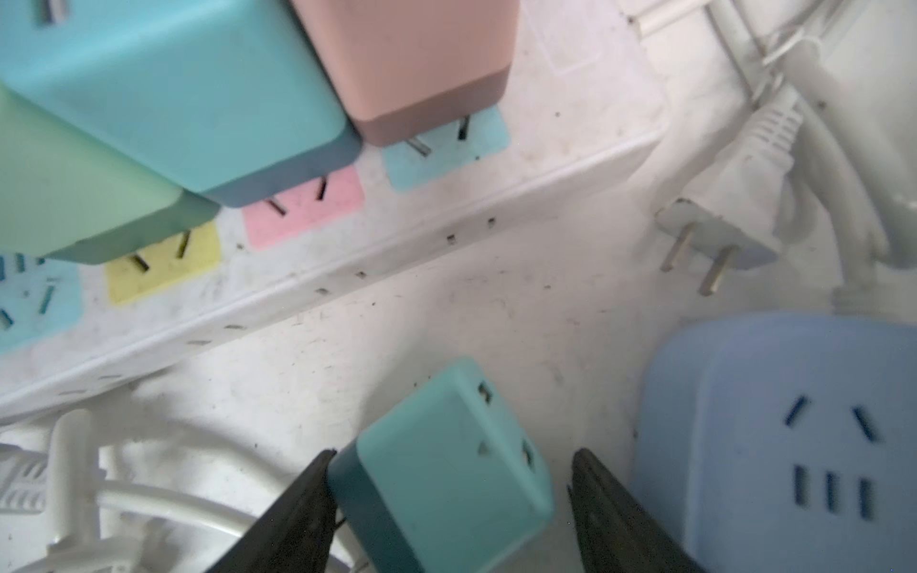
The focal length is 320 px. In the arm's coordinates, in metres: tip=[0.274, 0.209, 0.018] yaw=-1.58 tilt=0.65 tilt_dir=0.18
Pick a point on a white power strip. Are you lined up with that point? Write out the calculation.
White power strip: at (397, 232)
Spot straight below the gripper: (453, 465)
Gap right in the picture ≈ -0.011 m
Gap up in the picture ≈ 0.060 m
Picture right, in the arm's axes = (cos(yaw), sin(yaw)) = (cos(-1.58), sin(-1.58)) = (-0.009, -1.000)
Picture up, in the arm's axes = (-sin(yaw), cos(yaw)) = (1.000, -0.009)
Move = gap right × picture right + gap up × picture up = -0.011 × (-0.009, -1.000) + 0.060 × (1.000, -0.009) = (0.060, 0.010) m
Target = tip + move = (0.274, 0.209) + (0.060, 0.010) = (0.334, 0.219) m
Distance to move = √(0.060² + 0.010²) = 0.061 m
Lined up (within 0.02 m)? 0.061 ≥ 0.02, so no
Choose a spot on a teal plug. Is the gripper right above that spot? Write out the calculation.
Teal plug: at (446, 476)
Spot straight below the gripper: (453, 465)
Gap right in the picture ≈ 0.002 m
Gap up in the picture ≈ 0.005 m, ignoring height (the point only appears below the landing spot because of the viewpoint)
Picture right, in the arm's axes = (cos(yaw), sin(yaw)) = (cos(-1.58), sin(-1.58)) = (-0.009, -1.000)
Picture up, in the arm's axes = (-sin(yaw), cos(yaw)) = (1.000, -0.009)
Move = gap right × picture right + gap up × picture up = 0.002 × (-0.009, -1.000) + 0.005 × (1.000, -0.009) = (0.005, -0.002) m
Target = tip + move = (0.274, 0.209) + (0.005, -0.002) = (0.279, 0.207) m
Distance to move = √(0.005² + (-0.002)²) = 0.005 m
Lined up (within 0.02 m)? 0.005 < 0.02, so yes
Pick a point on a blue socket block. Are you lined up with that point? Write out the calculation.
Blue socket block: at (794, 437)
Spot straight below the gripper: (453, 465)
Gap right in the picture ≈ 0.078 m
Gap up in the picture ≈ 0.014 m
Picture right, in the arm's axes = (cos(yaw), sin(yaw)) = (cos(-1.58), sin(-1.58)) = (-0.009, -1.000)
Picture up, in the arm's axes = (-sin(yaw), cos(yaw)) = (1.000, -0.009)
Move = gap right × picture right + gap up × picture up = 0.078 × (-0.009, -1.000) + 0.014 × (1.000, -0.009) = (0.013, -0.078) m
Target = tip + move = (0.274, 0.209) + (0.013, -0.078) = (0.287, 0.131) m
Distance to move = √(0.013² + (-0.078)²) = 0.079 m
Lined up (within 0.02 m)? 0.079 ≥ 0.02, so no
